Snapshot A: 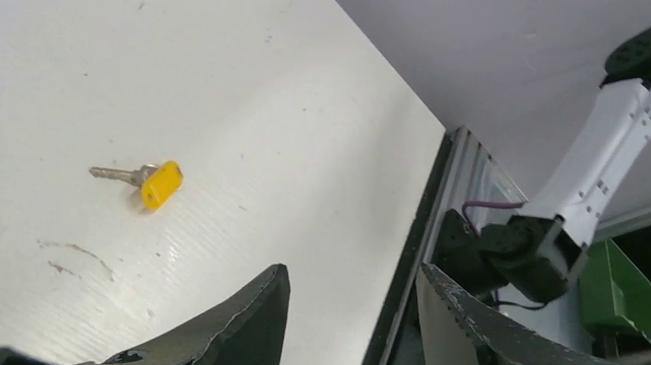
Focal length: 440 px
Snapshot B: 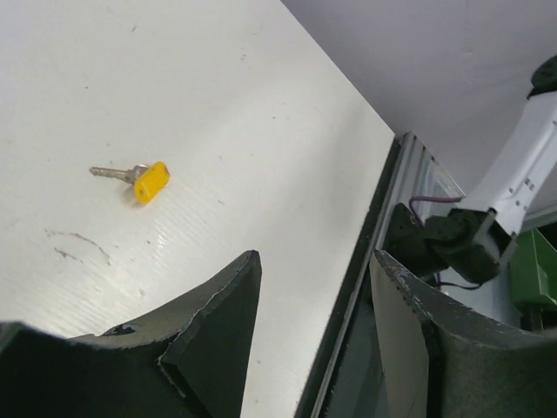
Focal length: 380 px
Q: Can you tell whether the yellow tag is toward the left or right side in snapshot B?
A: Left.
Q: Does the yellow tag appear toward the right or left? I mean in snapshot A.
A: Left.
